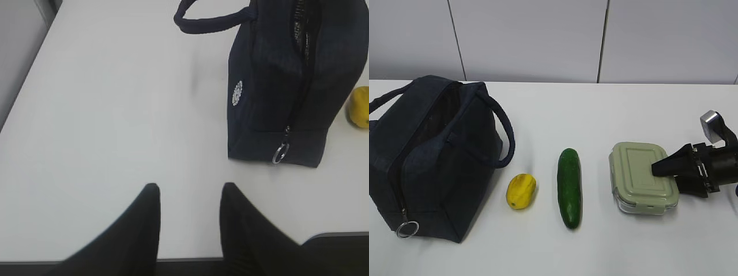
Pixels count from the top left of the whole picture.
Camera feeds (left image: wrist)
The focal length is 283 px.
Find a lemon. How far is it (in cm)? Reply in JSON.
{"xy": [360, 106], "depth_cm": 42.0}
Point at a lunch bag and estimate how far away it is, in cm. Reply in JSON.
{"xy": [271, 86], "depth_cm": 30.3}
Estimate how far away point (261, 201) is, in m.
0.369
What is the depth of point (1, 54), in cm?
51.9
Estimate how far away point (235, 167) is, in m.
0.403
